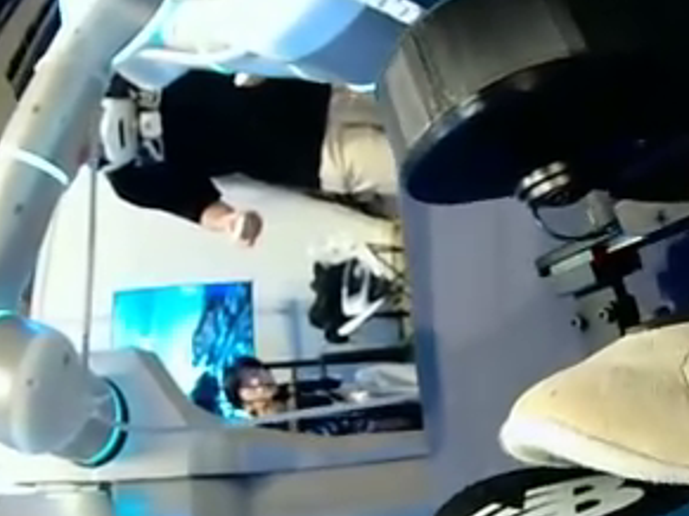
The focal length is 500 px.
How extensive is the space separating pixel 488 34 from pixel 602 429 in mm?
77

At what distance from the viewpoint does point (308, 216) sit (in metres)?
3.141

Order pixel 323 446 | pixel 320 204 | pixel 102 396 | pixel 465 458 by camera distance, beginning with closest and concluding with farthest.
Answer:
pixel 465 458 → pixel 102 396 → pixel 323 446 → pixel 320 204

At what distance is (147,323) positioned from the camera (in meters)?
2.621

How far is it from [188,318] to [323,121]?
1753 millimetres

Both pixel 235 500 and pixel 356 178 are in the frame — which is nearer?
pixel 235 500

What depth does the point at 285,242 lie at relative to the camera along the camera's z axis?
3040mm

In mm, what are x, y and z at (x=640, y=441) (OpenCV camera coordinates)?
(52, 32, 72)

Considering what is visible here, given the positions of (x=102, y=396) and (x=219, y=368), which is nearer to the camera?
(x=102, y=396)

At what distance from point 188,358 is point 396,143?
268.1 centimetres

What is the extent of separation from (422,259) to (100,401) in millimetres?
396

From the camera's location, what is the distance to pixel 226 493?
0.663 meters

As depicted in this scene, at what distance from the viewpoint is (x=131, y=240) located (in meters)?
2.812

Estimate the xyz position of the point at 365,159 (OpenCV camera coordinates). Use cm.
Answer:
(4.2, -23.8, 120.6)

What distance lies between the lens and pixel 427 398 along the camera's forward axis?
0.486 metres

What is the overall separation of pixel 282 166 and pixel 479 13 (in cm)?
122.2

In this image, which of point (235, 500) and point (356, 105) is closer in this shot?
point (235, 500)

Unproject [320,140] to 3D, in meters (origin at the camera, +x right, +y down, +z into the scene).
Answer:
(-0.072, -0.297, 1.252)

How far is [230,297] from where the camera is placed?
2.761 metres

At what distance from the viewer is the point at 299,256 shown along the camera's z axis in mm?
3026

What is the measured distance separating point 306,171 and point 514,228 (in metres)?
0.992

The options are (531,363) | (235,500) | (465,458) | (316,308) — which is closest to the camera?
(531,363)

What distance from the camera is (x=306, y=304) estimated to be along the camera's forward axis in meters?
2.928
